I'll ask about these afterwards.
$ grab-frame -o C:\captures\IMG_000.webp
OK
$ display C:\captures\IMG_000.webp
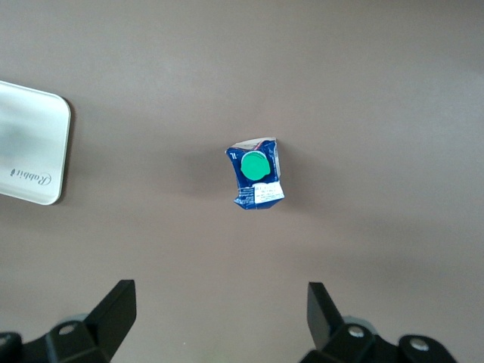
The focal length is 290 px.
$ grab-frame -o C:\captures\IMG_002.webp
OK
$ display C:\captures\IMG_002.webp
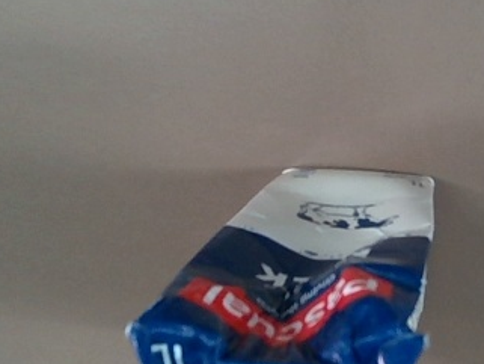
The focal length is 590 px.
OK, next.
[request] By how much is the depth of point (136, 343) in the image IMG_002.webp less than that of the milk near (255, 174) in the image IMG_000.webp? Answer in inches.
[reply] 8.1
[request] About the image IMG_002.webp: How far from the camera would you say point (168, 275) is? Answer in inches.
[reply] 12.7
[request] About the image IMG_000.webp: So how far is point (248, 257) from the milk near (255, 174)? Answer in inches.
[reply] 10.9
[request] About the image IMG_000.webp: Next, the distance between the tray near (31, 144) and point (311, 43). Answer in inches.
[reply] 22.1
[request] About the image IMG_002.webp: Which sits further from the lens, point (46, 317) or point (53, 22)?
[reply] point (46, 317)
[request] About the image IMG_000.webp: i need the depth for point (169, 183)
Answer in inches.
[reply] 22.2
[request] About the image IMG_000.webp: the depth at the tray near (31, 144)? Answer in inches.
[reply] 22.4
